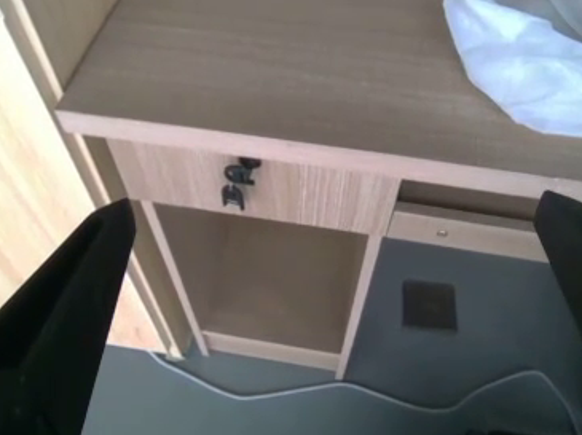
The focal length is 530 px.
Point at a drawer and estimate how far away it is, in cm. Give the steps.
Position in the image: (306, 195)
Edges: (117, 165), (391, 207)
Size in the image = √((391 - 117)² + (207 - 165)²) = 277 px
Actual size ≈ 28.7 cm
Distance from the camera = focal length · actual size / size in the image = 530 · 28.7 / 277 = 54.9 cm
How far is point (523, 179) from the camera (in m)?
0.444
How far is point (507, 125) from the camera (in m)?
0.470
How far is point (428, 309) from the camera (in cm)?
116.1
